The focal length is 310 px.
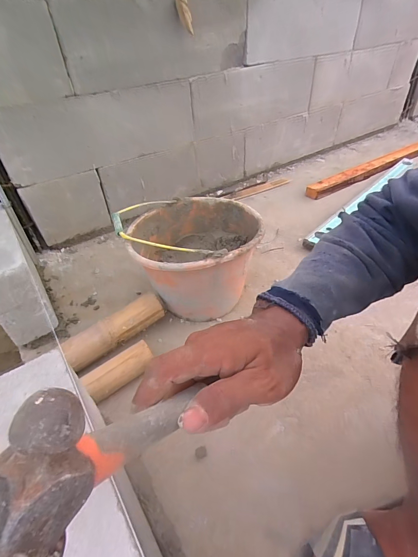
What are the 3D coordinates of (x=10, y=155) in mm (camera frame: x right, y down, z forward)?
(-544, -336, 843)

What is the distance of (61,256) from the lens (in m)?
1.029

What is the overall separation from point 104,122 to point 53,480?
3.373 feet

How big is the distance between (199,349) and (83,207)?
93.9 cm

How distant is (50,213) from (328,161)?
132.7cm

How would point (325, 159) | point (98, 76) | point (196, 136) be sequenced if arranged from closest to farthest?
point (98, 76) → point (196, 136) → point (325, 159)

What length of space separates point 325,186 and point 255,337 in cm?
119.6

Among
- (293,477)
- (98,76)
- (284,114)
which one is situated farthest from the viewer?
(284,114)

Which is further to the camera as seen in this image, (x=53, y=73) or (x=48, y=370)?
(x=53, y=73)

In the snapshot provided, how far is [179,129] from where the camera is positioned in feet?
3.561

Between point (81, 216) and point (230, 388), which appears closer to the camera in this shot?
point (230, 388)

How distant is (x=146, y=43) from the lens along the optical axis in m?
0.911

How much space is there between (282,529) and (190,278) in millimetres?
457

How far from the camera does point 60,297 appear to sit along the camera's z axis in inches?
34.39

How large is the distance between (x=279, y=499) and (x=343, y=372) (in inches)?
10.74

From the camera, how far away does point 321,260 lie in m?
0.308

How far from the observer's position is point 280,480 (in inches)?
21.08

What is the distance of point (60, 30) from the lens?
30.33 inches

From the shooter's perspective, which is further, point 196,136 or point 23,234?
point 196,136

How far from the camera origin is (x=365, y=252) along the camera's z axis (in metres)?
0.303

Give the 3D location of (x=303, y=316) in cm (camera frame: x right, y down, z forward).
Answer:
(8.3, 3.4, 26.9)

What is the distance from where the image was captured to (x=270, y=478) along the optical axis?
0.538 m

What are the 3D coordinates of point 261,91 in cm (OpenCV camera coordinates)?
(21.1, -74.8, 123.1)
